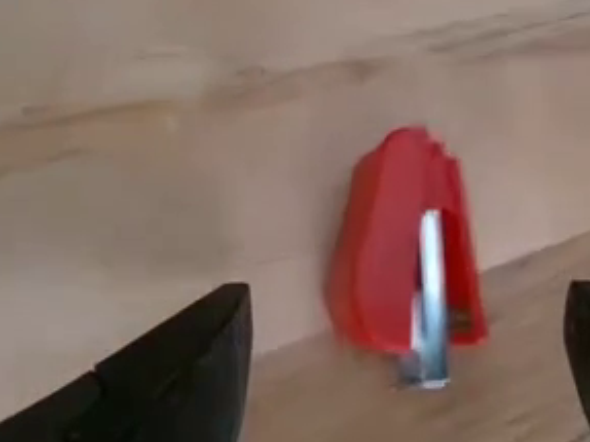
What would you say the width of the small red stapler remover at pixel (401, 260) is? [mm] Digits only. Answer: 27
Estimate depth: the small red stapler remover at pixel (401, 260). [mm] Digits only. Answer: 116
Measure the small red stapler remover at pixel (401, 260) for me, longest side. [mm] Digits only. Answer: 44
